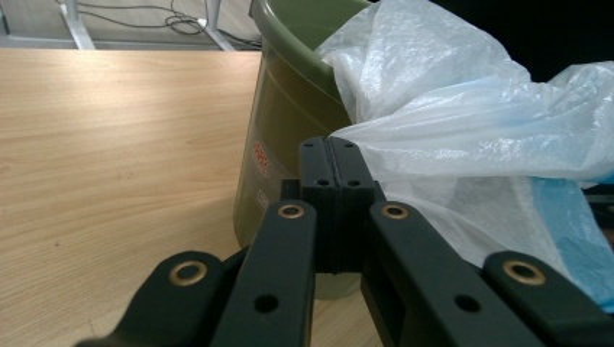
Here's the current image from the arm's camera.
- How far from the camera would you say the spot at pixel <191, 281> is? Roughly is fine. Say it as you would aloud.
- six centimetres
- How far from the camera would you say the bin wall at pixel <286, 109> is? Roughly is fine. Say it as you would aloud.
- eighteen centimetres
- How far is the spot at pixel <432, 123> from me, looking through this camera? Roughly is fine. Say it as you would aloud.
- twelve centimetres
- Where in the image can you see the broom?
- broom not found
